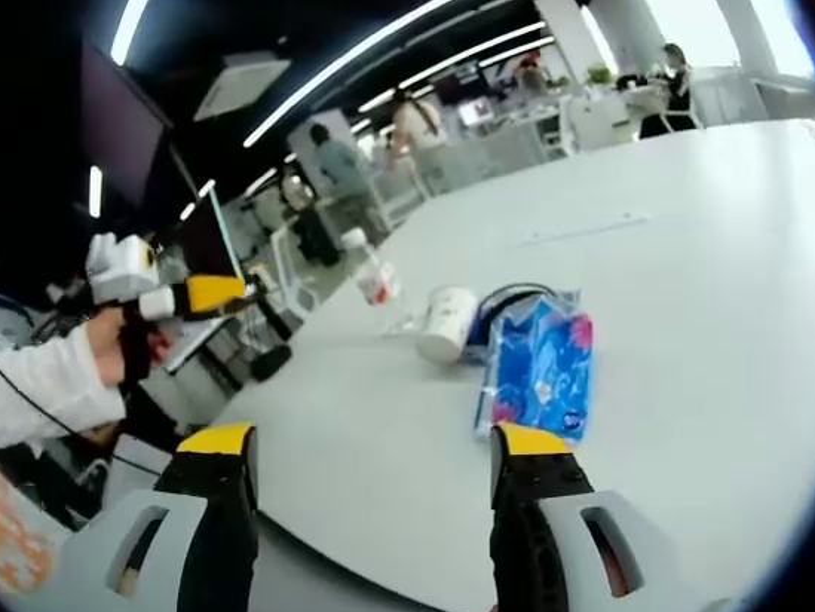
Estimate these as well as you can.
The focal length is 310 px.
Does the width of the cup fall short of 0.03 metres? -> No.
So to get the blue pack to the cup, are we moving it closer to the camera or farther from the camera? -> Farther.
